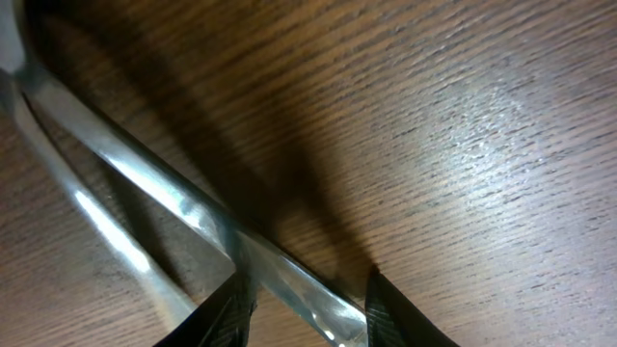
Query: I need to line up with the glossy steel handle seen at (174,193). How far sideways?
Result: Left 3.3 centimetres.
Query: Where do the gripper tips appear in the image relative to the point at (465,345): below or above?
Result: Above.
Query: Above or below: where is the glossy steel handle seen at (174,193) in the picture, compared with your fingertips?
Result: Above.
